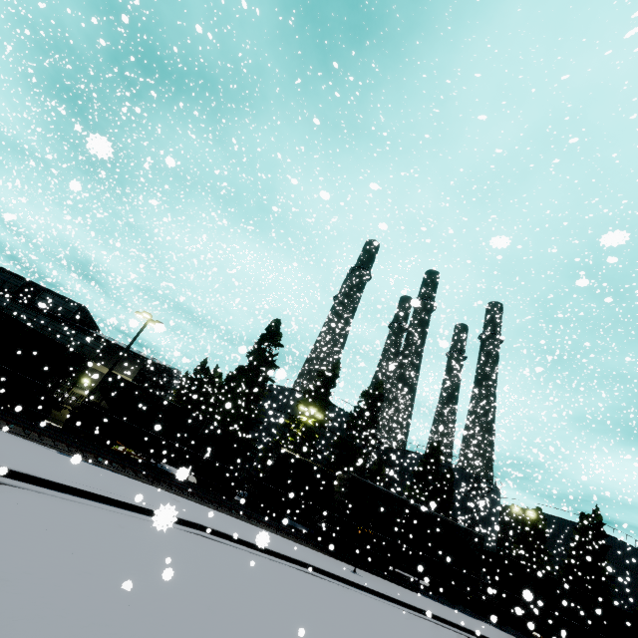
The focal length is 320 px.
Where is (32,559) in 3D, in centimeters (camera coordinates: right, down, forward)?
(-435, 366, 484)

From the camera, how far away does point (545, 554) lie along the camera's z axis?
36.9 metres

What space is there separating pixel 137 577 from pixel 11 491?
4001 millimetres

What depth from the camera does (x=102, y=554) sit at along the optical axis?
20.1 ft

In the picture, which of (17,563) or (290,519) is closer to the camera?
(17,563)

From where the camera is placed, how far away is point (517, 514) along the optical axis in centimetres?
4841

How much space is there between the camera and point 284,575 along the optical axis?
1102cm

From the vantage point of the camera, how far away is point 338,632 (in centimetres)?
779

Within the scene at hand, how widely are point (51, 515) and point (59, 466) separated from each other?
4726mm

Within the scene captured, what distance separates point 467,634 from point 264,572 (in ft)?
37.9

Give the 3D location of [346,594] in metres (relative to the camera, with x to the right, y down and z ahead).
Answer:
(1.07, 10.77, 12.46)

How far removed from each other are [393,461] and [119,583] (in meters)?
46.0

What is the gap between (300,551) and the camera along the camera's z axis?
1598cm

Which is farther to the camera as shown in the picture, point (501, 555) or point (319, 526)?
point (501, 555)

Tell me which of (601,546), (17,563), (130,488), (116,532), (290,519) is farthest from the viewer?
(601,546)

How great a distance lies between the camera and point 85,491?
9211 millimetres

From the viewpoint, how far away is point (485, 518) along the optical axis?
4088cm

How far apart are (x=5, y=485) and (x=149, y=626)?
578 centimetres

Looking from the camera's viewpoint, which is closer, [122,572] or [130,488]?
[122,572]

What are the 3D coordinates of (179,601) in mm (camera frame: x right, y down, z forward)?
(-2467, 5015, 5660)

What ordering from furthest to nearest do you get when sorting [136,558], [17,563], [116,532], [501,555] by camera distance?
[501,555]
[116,532]
[136,558]
[17,563]

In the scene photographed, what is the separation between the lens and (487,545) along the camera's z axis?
3991 centimetres

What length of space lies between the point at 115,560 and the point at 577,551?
2006 inches
